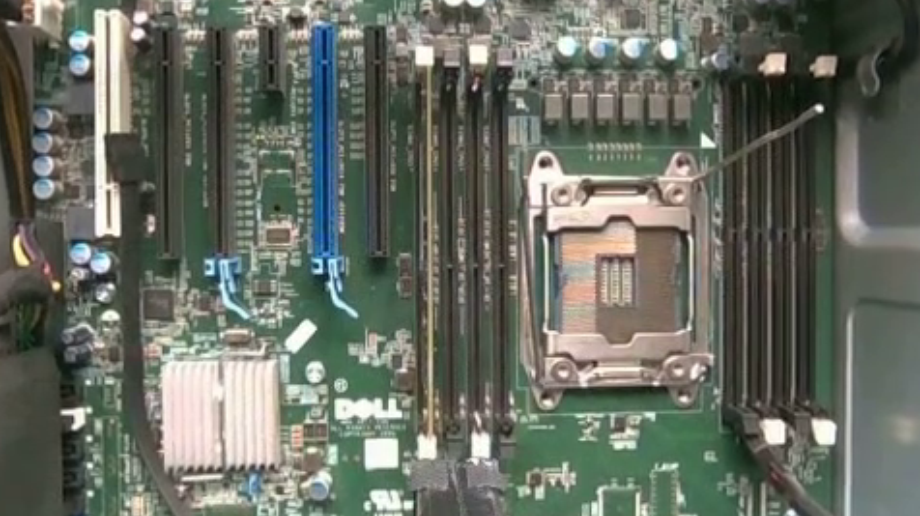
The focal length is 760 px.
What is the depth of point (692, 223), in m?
0.306
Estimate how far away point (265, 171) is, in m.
0.303
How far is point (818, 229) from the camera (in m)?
0.310
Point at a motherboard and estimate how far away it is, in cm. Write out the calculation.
Location: (443, 236)
Edge pixels: (69, 260), (828, 227)
Span in pixels = sqrt((828 - 69)^2 + (260 - 227)^2) = 760 px
Real span ≈ 30.4 cm
Distance = focal length * real span / span in pixels = 760 * 30.4 / 760 = 30.4 cm
